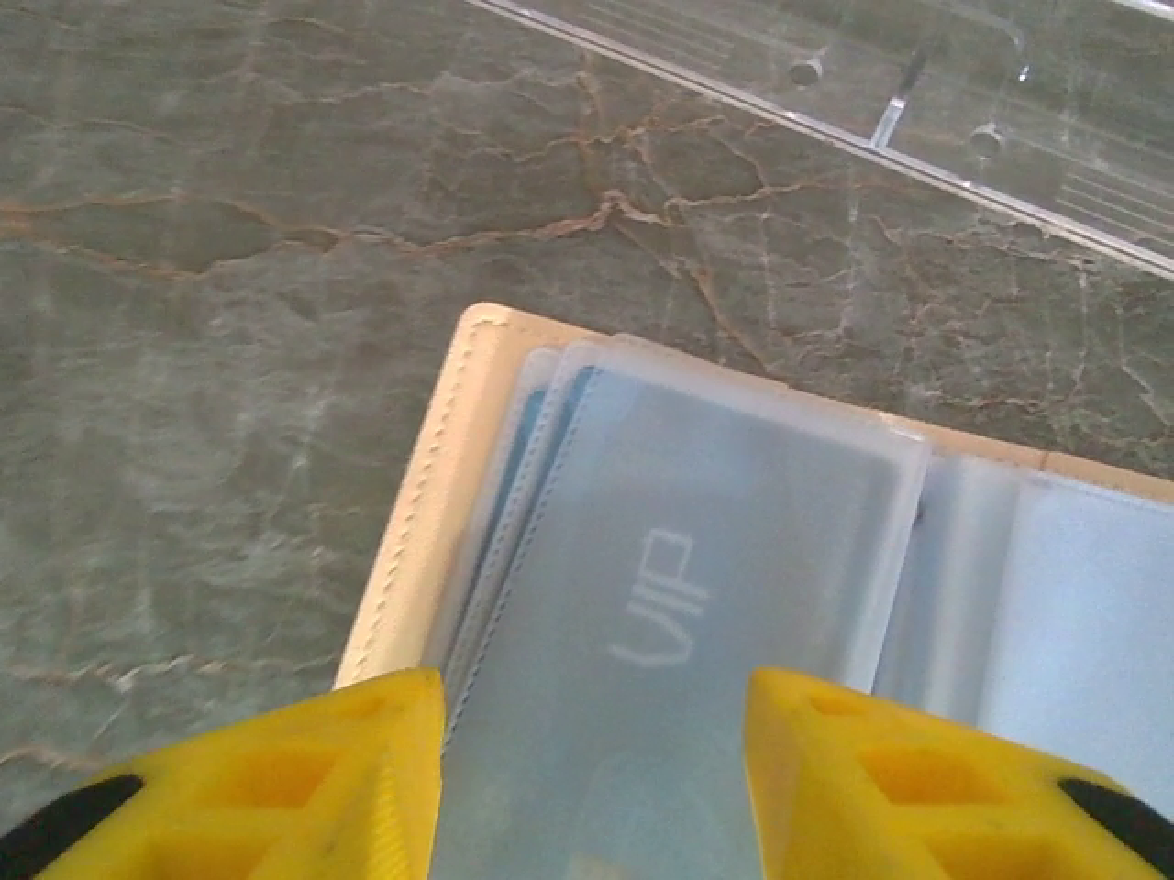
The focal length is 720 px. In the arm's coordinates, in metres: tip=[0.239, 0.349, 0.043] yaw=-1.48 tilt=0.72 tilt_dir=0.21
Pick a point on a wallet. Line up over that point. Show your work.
Wallet: at (415, 530)
Going straight down, the gripper lands at: (607, 691)
Gap right in the picture: about -0.033 m
Gap up in the picture: about 0.025 m
Picture right, in the arm's axes = (cos(yaw), sin(yaw)) = (cos(-1.48), sin(-1.48)) = (0.091, -0.996)
Picture up, in the arm's axes = (-sin(yaw), cos(yaw)) = (0.996, 0.091)
Move = gap right * picture right + gap up * picture up = -0.033 * (0.091, -0.996) + 0.025 * (0.996, 0.091) = (0.022, 0.035) m
Target = tip + move = (0.239, 0.349) + (0.022, 0.035) = (0.261, 0.384) m
Distance to move = sqrt(0.022^2 + 0.035^2) = 0.041 m
Already lined up (within 0.02 m)? 0.041 >= 0.02, so no
